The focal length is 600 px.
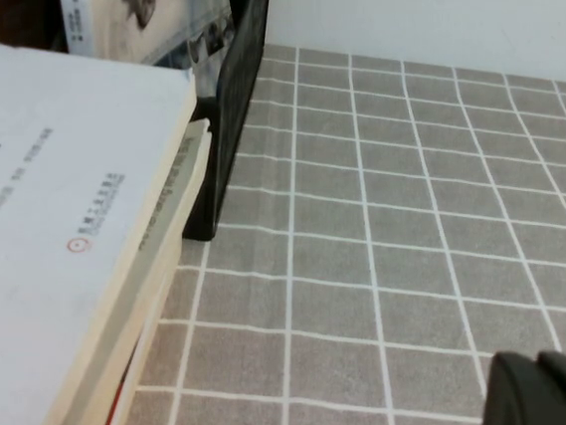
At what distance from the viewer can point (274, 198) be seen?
386 millimetres

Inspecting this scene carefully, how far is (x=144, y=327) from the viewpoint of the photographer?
0.211m

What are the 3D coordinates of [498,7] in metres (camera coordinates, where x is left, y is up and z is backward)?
(-0.190, 0.180, -0.539)

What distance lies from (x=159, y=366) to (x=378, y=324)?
11.4 centimetres

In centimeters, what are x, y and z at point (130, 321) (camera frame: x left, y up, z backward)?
(4.7, -3.4, -18.7)

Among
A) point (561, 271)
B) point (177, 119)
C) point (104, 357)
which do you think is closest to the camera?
point (104, 357)

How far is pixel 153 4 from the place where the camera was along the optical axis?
1.200 ft

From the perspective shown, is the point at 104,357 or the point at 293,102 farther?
the point at 293,102

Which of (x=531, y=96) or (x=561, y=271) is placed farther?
(x=531, y=96)

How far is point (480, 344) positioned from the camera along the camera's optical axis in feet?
1.027

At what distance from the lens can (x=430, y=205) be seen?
40.3 centimetres

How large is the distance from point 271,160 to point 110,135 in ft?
0.642

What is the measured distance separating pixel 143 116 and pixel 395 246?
18.3 cm

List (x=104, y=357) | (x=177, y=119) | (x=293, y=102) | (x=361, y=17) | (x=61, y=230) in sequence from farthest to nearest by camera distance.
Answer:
(x=361, y=17), (x=293, y=102), (x=177, y=119), (x=61, y=230), (x=104, y=357)

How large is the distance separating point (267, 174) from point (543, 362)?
308 mm

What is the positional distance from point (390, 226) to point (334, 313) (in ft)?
0.286

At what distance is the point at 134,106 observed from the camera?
0.818ft

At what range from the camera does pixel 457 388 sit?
11.40 inches

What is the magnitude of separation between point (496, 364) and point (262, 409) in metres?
0.173

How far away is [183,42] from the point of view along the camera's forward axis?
1.358 ft

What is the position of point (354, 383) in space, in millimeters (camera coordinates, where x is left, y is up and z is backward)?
(-34, -81, -283)

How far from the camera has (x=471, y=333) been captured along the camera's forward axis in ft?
1.044
